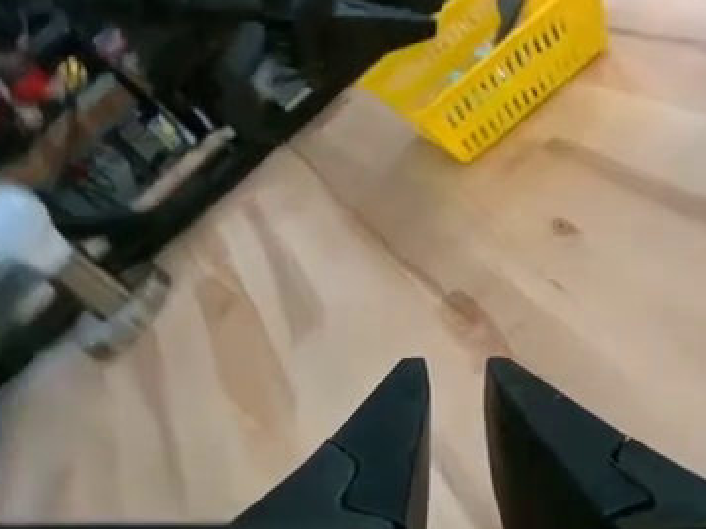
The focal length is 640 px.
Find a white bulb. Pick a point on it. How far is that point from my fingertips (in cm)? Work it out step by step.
Where the fingertips would meet: pixel (468, 391), depth ≈ 10.9 cm
White bulb: pixel (10, 231), depth ≈ 49.0 cm
Ahead = object depth − fingertip depth = 49.0 − 10.9 = 38.1 cm
Right of the fingertips ≈ -31.6 cm
Down from the fingertips ≈ -5.8 cm
Straight-line distance = √(ahead² + right² + down²) = √(38.1² + (-31.6)² + (-5.8)²) = 49.8 cm
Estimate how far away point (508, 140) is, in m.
0.42
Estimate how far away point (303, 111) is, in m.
0.63
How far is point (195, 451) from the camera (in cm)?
39.0
